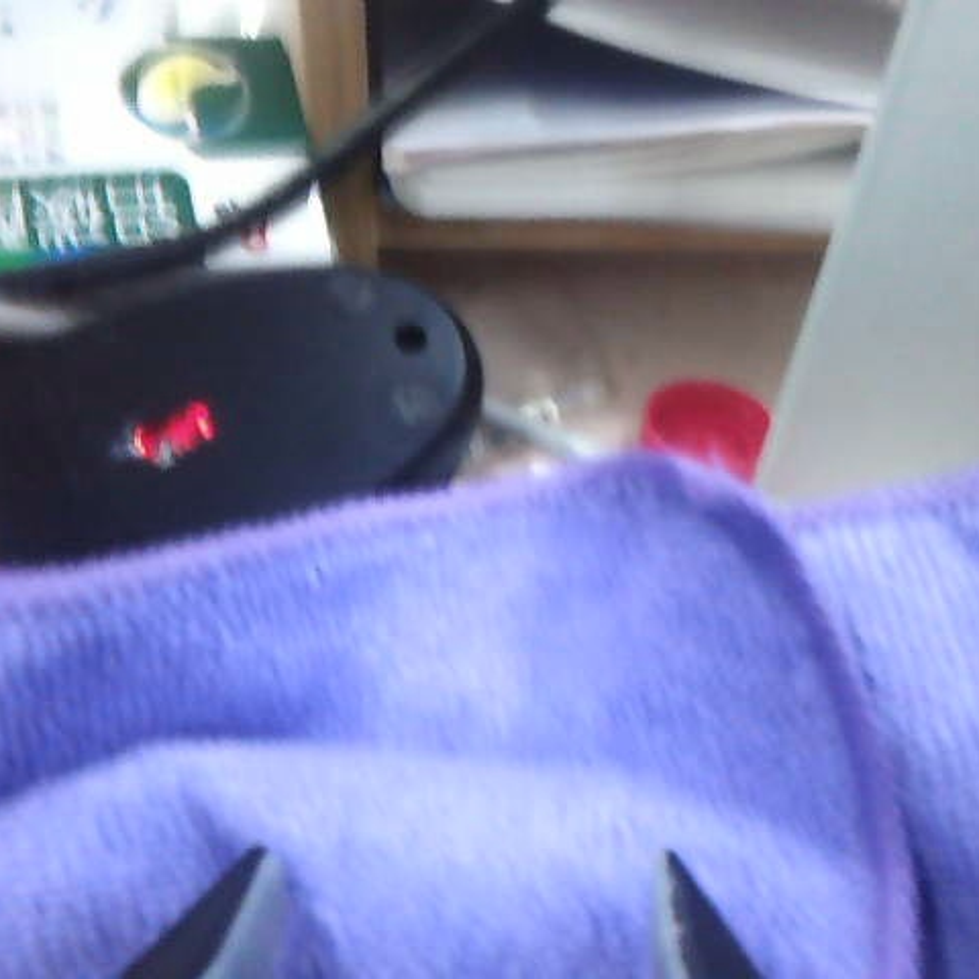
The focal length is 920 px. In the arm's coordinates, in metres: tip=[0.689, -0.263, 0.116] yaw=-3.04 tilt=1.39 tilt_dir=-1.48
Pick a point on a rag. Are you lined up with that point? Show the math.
Rag: pixel (496, 696)
Where the gripper would land if it went straight down: (461, 920)
Offset right in the picture ≈ 0.002 m
Offset up in the picture ≈ 0.032 m
Picture right, in the arm's axes = (cos(yaw), sin(yaw)) = (cos(-3.04), sin(-3.04)) = (-0.995, -0.101)
Picture up, in the arm's axes = (-sin(yaw), cos(yaw)) = (0.101, -0.995)
Move = offset right × picture right + offset up × picture up = 0.002 × (-0.995, -0.101) + 0.032 × (0.101, -0.995) = (0.001, -0.032) m
Goal = tip + move = (0.689, -0.263) + (0.001, -0.032) = (0.690, -0.295) m
Length of the move = √(0.001² + (-0.032)²) = 0.032 m
Lined up (within 0.02 m)? 0.032 ≥ 0.02, so no
